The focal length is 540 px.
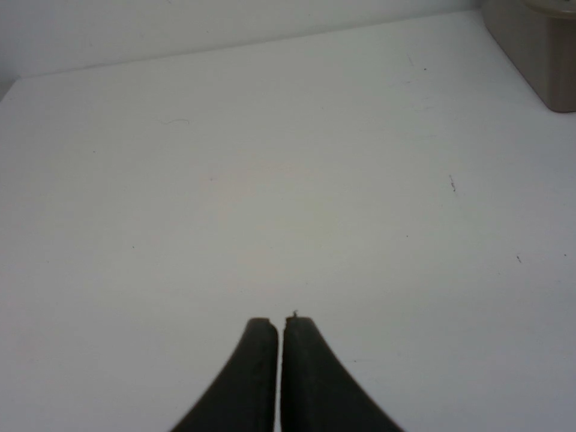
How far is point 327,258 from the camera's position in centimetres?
32.6

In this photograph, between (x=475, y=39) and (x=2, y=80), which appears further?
(x=2, y=80)

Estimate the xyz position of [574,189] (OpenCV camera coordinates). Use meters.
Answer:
(0.178, -0.017, 0.346)

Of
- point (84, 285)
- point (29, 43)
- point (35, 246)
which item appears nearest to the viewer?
point (84, 285)

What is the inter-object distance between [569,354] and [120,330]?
0.232m

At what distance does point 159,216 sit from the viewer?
37.5 centimetres

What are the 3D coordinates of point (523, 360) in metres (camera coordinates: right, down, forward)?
(0.112, 0.069, 0.263)

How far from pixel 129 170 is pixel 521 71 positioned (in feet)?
1.052

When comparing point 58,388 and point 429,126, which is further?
point 429,126

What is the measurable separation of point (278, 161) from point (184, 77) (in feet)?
0.582

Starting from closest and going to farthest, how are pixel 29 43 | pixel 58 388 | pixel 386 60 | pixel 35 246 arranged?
pixel 58 388 < pixel 35 246 < pixel 386 60 < pixel 29 43

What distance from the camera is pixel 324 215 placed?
0.356 meters

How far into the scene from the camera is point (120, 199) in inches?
15.52

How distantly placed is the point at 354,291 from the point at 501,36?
29.2 centimetres

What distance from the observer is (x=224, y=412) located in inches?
3.07

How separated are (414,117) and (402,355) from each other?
21.6cm

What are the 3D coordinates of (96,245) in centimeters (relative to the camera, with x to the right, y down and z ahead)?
(-12.9, 2.0, 36.0)

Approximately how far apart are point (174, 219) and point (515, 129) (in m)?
0.252

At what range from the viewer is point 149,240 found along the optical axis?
0.357 m

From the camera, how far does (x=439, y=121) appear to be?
418 millimetres

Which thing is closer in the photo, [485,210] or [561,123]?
[485,210]

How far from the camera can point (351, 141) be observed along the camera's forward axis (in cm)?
41.2

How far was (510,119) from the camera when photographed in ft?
1.338
